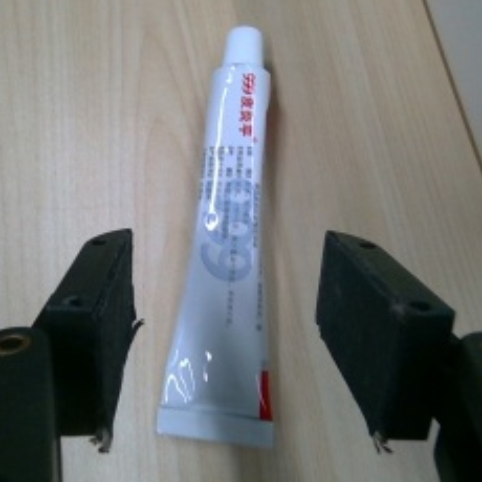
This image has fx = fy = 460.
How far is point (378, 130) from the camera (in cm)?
16.2
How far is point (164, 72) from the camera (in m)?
0.181
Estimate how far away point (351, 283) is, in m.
0.086
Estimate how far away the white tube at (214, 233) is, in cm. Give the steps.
Real size ~ 11.9 cm
Endpoints: (214, 72), (214, 441)
Apparent size = 441 - 72 = 369 px
Depth = focal length * real size / apparent size = 460 * 11.9 / 369 = 14.8 cm
